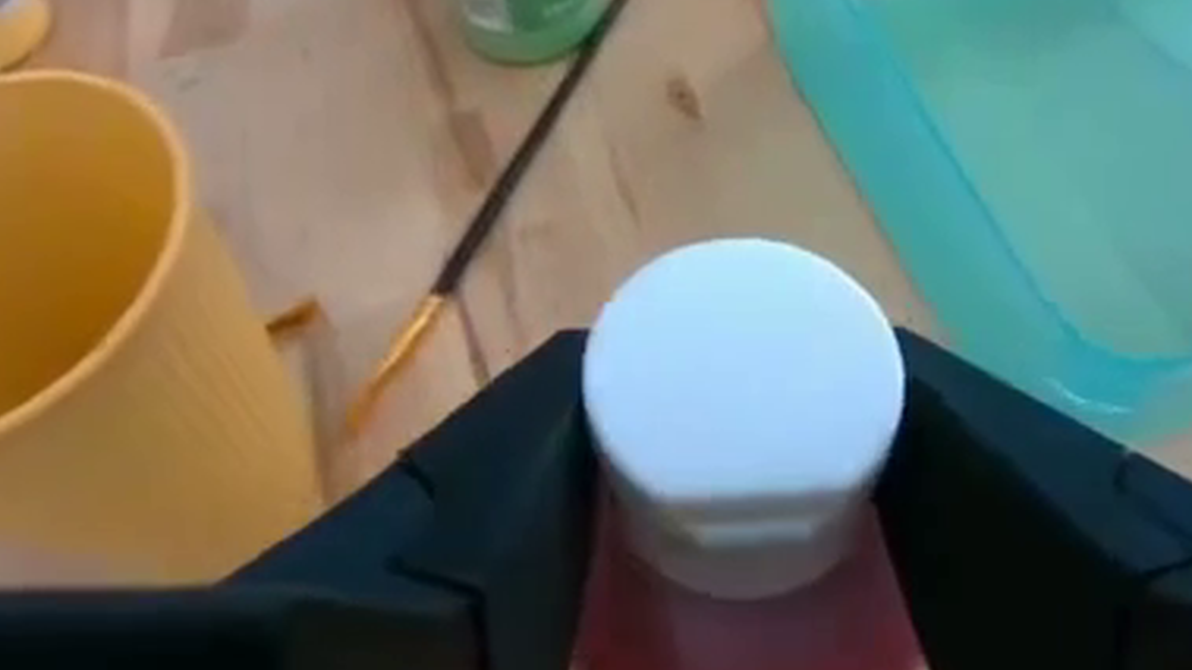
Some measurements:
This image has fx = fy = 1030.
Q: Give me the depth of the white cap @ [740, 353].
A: 8.8 cm
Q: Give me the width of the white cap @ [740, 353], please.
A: 2.6 cm
